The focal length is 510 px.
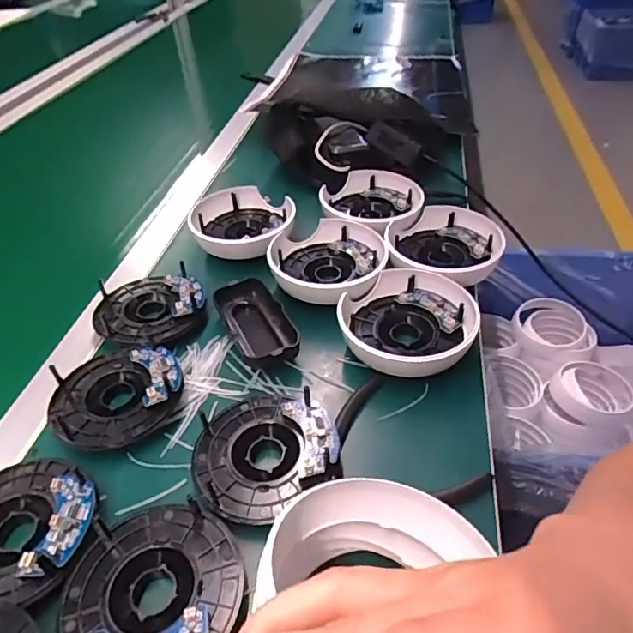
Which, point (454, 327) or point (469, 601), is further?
point (454, 327)

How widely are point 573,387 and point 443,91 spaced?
627mm

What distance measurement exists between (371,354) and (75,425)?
23.6 cm

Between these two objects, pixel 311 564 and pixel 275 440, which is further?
pixel 275 440

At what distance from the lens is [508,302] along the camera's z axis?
2.974 feet

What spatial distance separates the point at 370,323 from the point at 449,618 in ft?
1.123

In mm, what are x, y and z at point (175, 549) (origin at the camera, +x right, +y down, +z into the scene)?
(-87, 144, 320)

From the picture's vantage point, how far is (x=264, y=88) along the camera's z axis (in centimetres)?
107.6

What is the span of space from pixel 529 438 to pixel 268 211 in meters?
0.471

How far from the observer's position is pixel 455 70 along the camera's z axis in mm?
1125

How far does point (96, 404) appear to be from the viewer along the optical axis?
407 mm

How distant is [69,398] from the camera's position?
42.4cm

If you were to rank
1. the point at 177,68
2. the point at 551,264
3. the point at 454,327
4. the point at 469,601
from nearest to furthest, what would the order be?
the point at 469,601 → the point at 454,327 → the point at 551,264 → the point at 177,68

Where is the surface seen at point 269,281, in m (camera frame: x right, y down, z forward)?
(-0.047, -0.035, 0.512)

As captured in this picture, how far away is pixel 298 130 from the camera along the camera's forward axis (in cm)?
70.0

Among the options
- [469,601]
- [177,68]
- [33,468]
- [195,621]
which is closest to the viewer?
[469,601]

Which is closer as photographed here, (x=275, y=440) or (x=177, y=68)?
(x=275, y=440)

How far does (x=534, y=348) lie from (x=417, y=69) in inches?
26.83

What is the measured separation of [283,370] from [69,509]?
18.7 centimetres

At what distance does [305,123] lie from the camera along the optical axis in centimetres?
71.1

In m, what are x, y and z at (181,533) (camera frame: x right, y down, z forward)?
(-0.085, 0.137, 0.327)

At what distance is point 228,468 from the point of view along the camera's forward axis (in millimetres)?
359

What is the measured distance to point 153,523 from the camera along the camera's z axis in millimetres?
331
